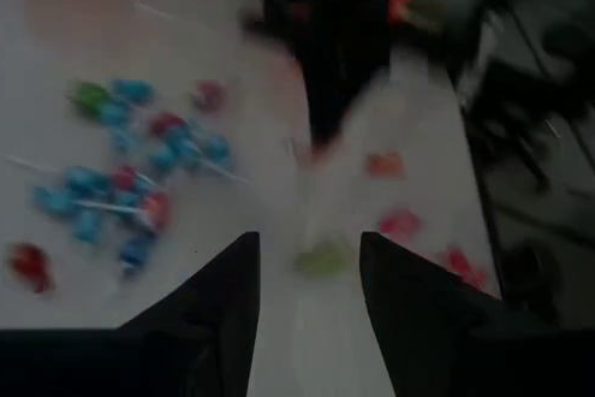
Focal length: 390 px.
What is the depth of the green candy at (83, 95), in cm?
34.4
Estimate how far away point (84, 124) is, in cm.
35.3
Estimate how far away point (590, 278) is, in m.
1.727
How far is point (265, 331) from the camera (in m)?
0.288
